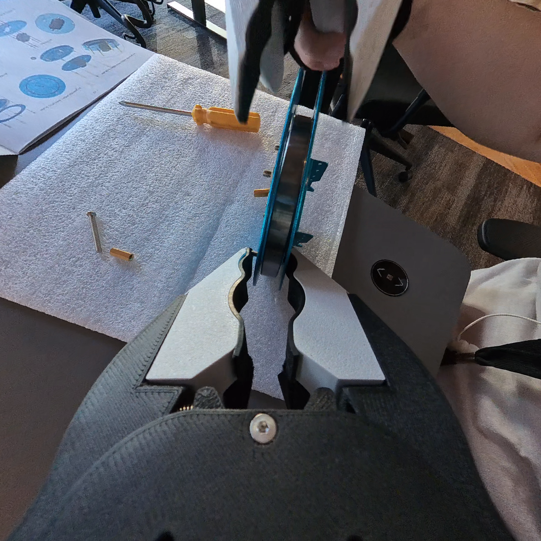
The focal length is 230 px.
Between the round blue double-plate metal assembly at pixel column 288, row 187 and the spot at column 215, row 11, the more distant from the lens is the spot at column 215, row 11.
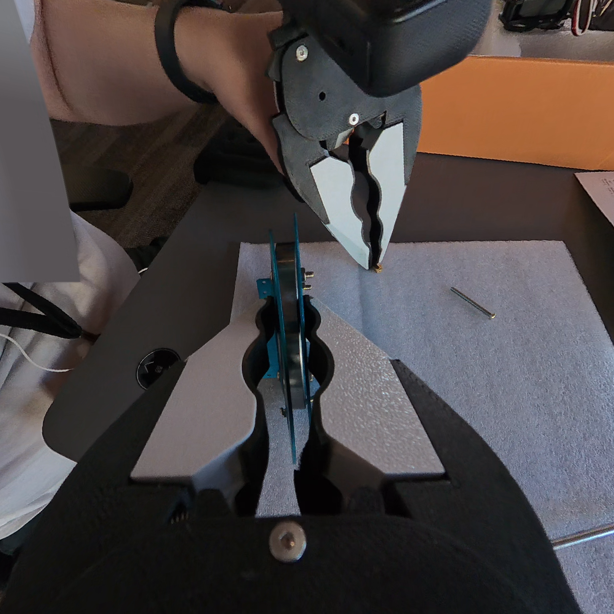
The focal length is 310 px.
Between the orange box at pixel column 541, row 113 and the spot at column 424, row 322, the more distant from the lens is the orange box at pixel column 541, row 113.
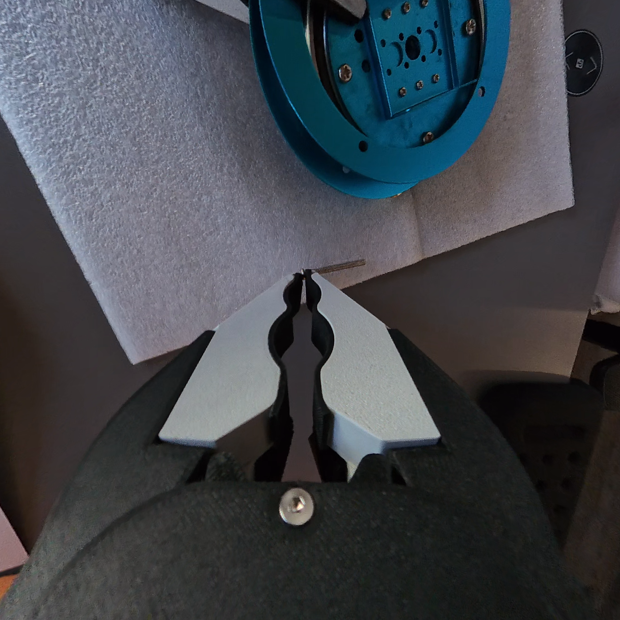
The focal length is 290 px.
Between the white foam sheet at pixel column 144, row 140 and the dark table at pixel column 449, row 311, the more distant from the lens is the dark table.
